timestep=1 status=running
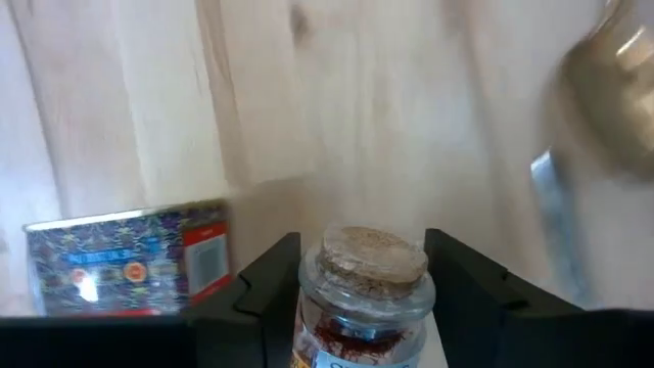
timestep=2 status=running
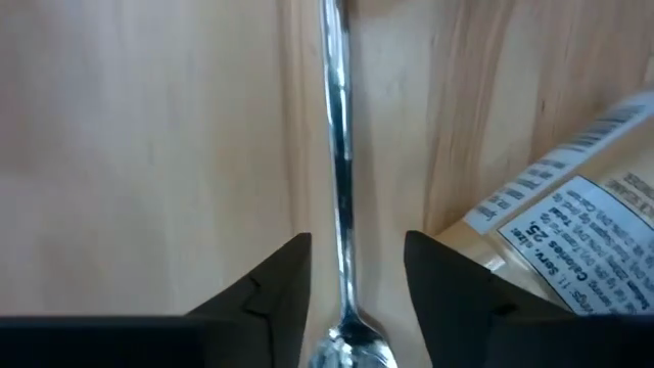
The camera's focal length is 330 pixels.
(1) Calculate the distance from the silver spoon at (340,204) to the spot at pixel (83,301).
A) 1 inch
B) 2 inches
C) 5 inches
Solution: C)
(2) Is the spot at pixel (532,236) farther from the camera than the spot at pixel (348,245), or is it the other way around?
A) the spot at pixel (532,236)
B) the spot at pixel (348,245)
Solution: B)
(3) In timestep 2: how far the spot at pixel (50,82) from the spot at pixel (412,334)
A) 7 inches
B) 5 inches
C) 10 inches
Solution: A)
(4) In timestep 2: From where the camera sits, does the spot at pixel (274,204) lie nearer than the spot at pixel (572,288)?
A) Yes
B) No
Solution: B)
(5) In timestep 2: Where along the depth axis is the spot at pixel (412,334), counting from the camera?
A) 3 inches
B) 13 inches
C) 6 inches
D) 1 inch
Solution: C)
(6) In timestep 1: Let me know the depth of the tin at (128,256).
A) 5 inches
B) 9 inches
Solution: A)
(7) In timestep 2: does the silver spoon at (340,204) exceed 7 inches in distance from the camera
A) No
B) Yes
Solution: A)
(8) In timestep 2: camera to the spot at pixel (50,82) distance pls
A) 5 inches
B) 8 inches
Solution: A)
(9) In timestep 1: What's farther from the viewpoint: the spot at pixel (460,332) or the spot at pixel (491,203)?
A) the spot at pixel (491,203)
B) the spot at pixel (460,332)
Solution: A)
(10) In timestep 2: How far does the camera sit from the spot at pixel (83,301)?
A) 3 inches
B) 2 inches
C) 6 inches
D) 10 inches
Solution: C)
